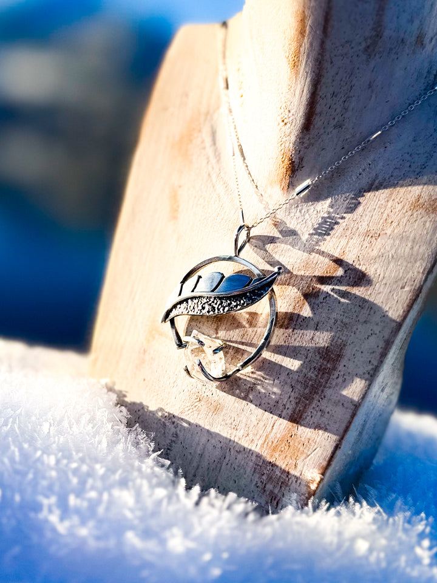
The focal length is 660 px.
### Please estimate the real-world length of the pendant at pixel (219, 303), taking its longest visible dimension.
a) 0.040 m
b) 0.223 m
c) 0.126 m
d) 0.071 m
a

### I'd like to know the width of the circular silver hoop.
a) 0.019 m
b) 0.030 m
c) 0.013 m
b

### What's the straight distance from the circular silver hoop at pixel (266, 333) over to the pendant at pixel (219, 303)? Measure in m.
0.014 m.

